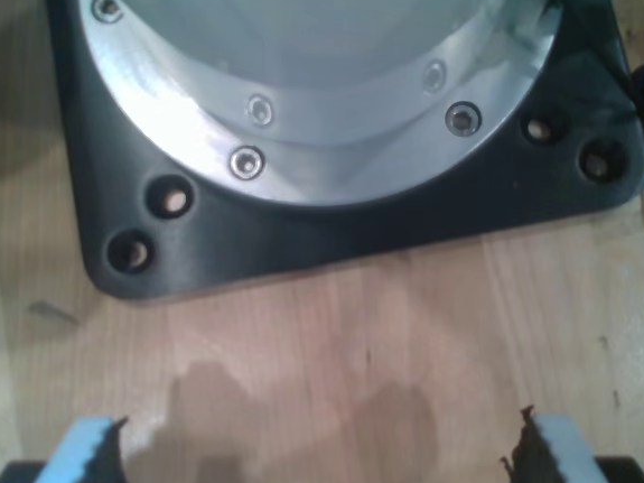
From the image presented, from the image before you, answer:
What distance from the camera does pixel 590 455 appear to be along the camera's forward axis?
0.110 meters

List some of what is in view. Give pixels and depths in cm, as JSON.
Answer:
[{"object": "black arm base plate", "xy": [345, 214], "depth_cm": 16.5}]

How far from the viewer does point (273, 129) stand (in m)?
0.131

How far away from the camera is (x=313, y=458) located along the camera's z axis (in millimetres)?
173

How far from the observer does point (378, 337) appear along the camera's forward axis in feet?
0.576

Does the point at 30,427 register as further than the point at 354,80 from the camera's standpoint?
Yes

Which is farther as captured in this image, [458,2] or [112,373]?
[112,373]

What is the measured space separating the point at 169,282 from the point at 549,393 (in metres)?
0.100

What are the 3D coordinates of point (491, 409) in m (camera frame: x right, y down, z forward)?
(0.043, 0.042, 0.172)

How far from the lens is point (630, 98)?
0.173 metres

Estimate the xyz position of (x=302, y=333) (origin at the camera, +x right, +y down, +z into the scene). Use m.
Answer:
(-0.005, 0.024, 0.177)

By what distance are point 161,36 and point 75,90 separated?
0.088 metres

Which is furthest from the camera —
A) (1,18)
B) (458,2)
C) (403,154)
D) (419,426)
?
(1,18)

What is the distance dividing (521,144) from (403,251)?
40 mm

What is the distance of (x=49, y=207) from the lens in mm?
186

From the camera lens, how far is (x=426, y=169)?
15.9 centimetres

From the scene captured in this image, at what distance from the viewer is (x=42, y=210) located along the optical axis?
7.32 inches
